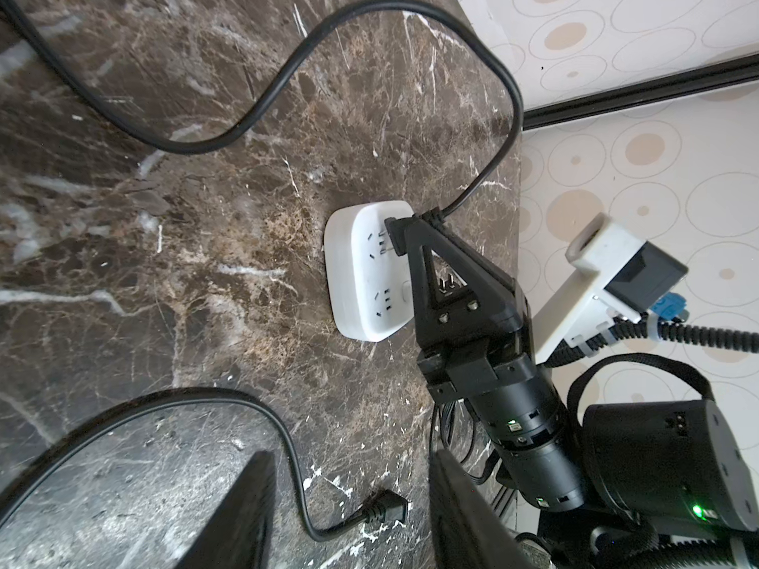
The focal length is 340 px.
**With a gradient filter shading the lower part of the frame, which of the white socket block at pixel (369, 280) or the black plug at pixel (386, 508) receives heavier shading?**
the black plug

**Taking image rows numbered from the bottom, is the row of the black plug minus the row of the white socket block at pixel (369, 280) positive or negative?**
negative

